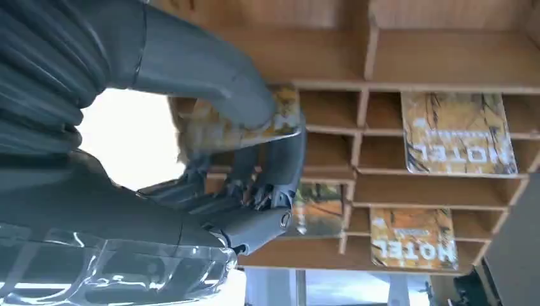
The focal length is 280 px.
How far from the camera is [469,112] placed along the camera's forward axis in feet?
0.512

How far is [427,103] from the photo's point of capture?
16.1 cm

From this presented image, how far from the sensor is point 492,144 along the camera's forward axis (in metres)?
0.148

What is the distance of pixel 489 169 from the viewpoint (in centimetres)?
14.5

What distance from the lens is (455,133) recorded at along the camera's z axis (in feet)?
0.504

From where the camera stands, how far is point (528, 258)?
27.4cm

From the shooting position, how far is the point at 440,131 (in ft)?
0.510
